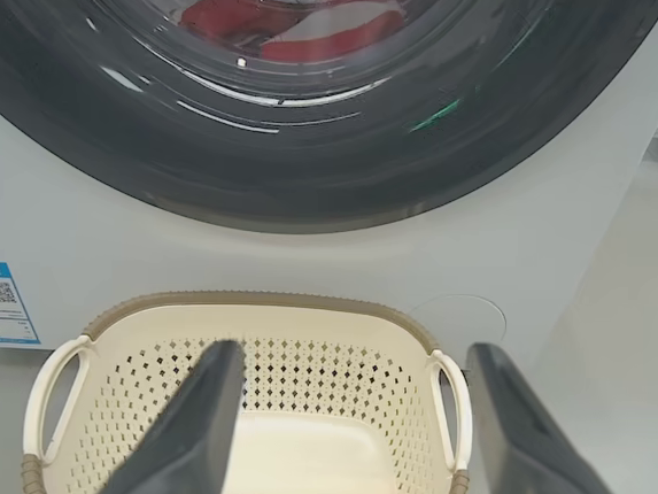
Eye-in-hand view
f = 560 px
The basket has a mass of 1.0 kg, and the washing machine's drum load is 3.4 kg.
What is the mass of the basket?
The basket has a mass of 1.0 kg.

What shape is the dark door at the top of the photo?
Round

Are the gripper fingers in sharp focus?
No, they are blurry

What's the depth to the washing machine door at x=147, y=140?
around 38.3 centimetres

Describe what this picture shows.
A cream basket with perforated sides sits in front of a white washing machine with a dark round door, with two blurry gripper fingers at the bottom of the view.

